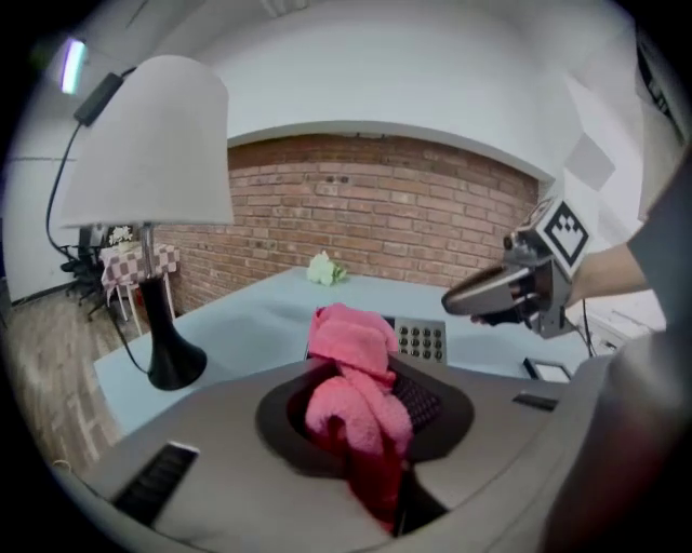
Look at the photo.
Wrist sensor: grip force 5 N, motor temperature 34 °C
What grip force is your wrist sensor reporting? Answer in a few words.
5 N
What is the distance between the camera and the point at (225, 251)? Answer in mm.
872
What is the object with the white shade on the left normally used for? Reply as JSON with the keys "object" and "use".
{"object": "table lamp", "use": "lighting a room or work area"}
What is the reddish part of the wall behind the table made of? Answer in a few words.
Red brick
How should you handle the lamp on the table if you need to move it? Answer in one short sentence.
Grip it by its sturdy base, keep it upright, and mind the cord.
